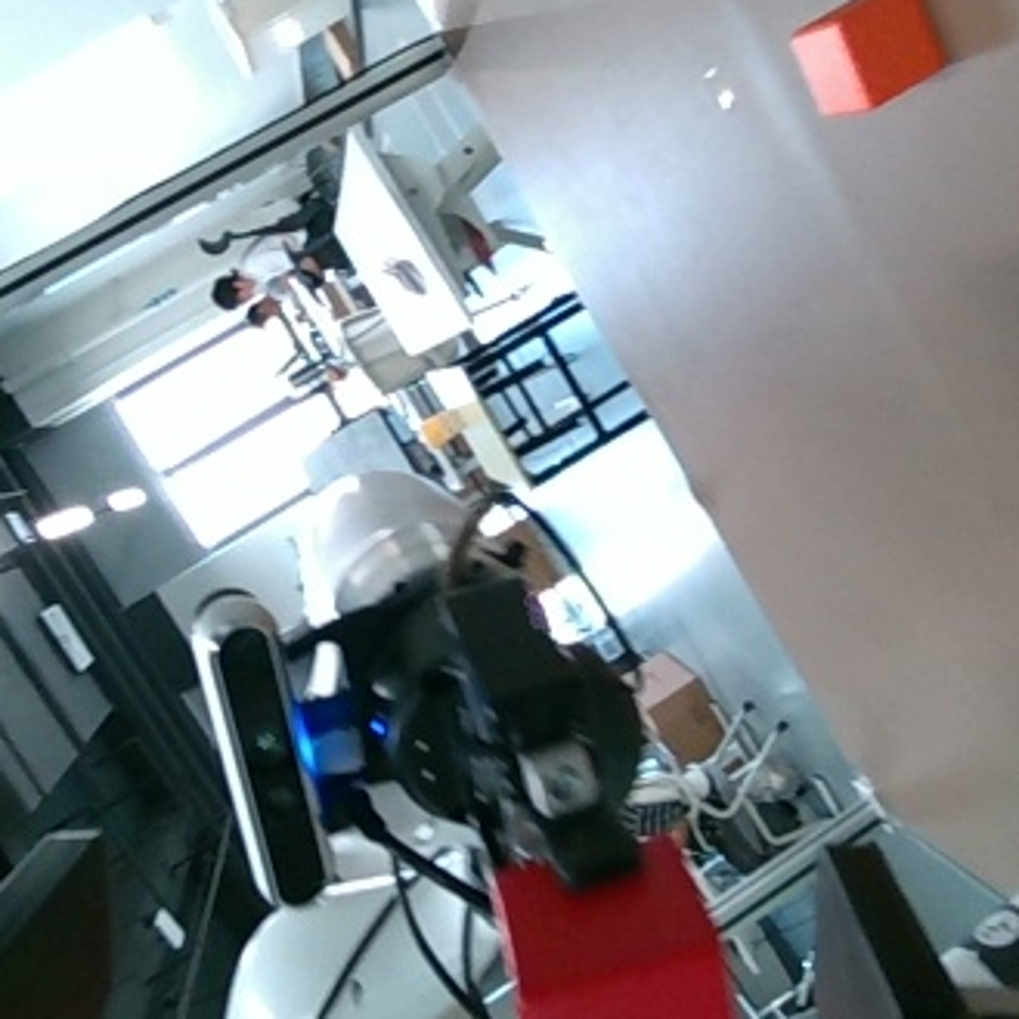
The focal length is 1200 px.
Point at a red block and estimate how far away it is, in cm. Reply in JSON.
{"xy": [871, 44], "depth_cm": 60.4}
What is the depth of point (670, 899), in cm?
36.3
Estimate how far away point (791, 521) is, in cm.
127.6
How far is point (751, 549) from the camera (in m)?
1.492
